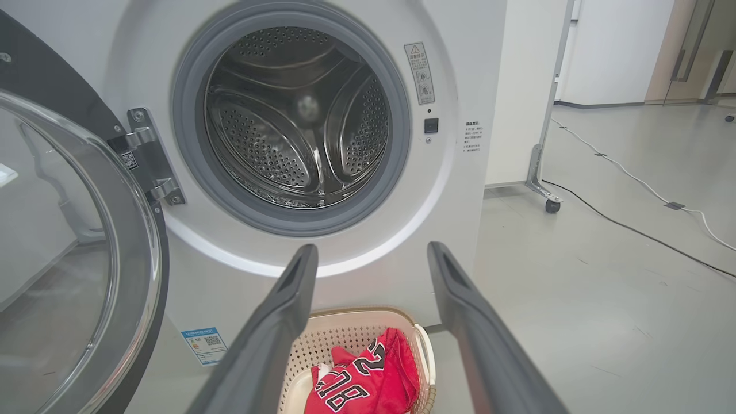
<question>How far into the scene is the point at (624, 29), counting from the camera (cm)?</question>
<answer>approximately 235.4 centimetres</answer>
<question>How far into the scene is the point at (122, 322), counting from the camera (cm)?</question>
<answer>approximately 25.1 centimetres</answer>
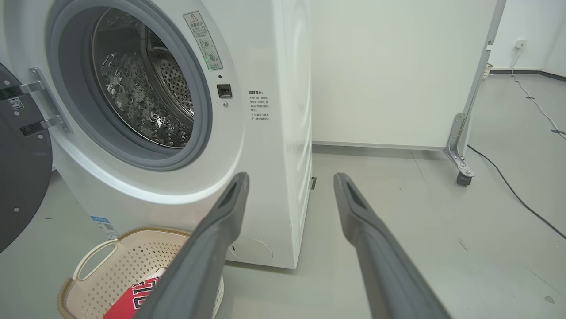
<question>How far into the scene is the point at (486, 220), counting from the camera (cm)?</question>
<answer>approximately 65.5 centimetres</answer>
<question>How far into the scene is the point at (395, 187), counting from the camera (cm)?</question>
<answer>approximately 81.3 centimetres</answer>
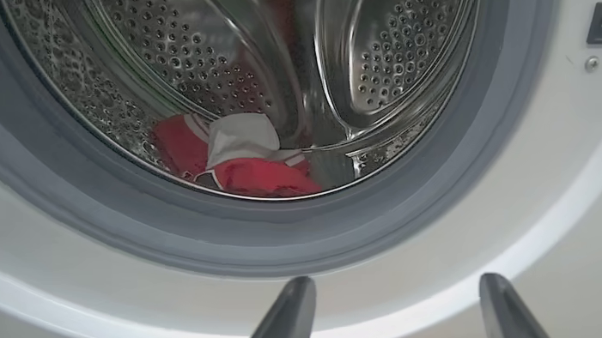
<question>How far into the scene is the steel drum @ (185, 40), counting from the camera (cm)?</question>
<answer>approximately 59.6 centimetres</answer>
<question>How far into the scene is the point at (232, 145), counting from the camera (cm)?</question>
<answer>approximately 51.5 centimetres</answer>
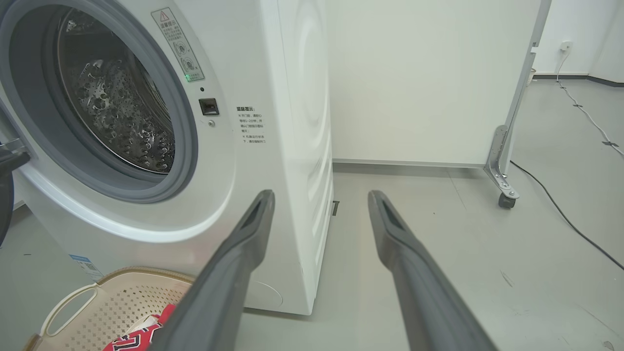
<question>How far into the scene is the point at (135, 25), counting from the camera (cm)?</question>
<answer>approximately 25.5 centimetres</answer>
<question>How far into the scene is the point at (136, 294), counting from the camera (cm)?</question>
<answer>approximately 49.4 centimetres</answer>
